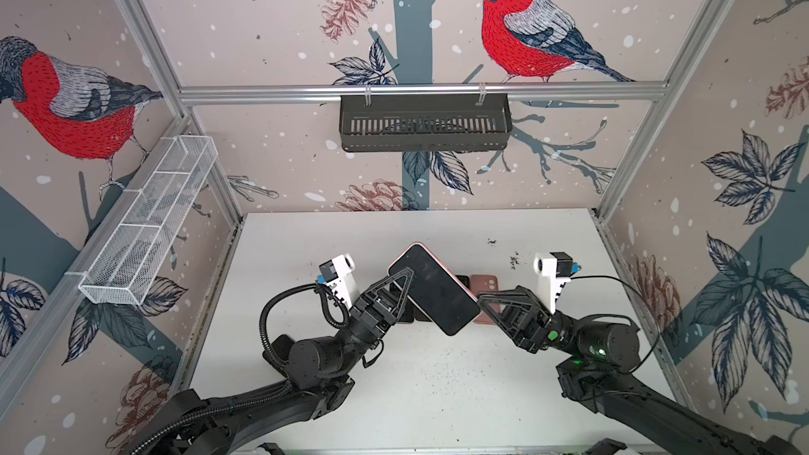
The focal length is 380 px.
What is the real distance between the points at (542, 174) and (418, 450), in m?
0.865
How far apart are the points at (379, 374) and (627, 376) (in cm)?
51.3
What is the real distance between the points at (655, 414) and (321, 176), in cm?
100.6
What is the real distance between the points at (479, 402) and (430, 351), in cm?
16.2
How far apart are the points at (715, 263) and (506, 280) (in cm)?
45.9
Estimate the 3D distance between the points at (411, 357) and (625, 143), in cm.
84.8
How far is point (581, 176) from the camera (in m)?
1.200
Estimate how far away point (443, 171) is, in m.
1.193
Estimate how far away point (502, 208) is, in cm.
125.4
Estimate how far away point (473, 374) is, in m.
0.901
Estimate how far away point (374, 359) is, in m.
0.620
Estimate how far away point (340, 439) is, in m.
0.815
